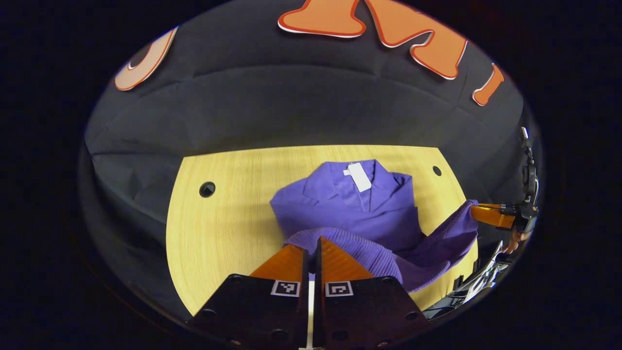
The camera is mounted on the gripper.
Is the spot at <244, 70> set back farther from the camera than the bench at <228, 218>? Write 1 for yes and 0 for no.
0
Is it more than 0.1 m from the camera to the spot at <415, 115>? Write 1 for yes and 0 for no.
1
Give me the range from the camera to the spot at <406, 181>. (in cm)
44.2 cm
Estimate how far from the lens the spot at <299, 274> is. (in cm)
8.2 cm
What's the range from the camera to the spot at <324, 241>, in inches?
5.2 in
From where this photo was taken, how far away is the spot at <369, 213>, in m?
0.390 m
